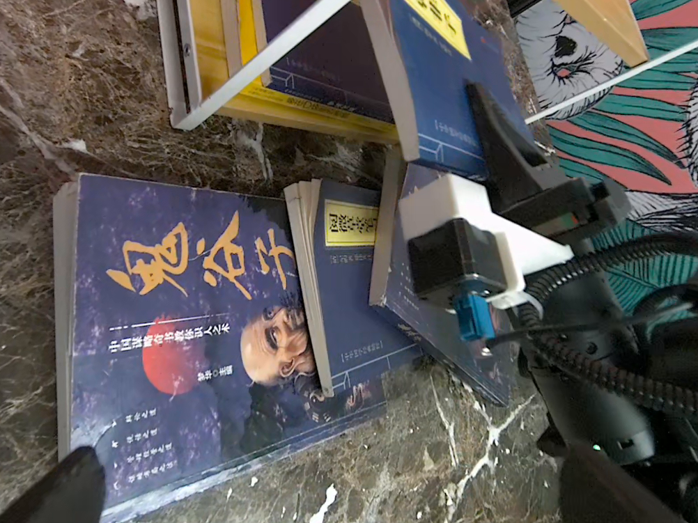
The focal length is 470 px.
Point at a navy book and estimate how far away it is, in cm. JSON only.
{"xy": [191, 391], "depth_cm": 24.4}
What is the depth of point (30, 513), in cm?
7.5
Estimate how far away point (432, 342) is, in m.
0.375
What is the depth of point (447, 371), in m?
0.421
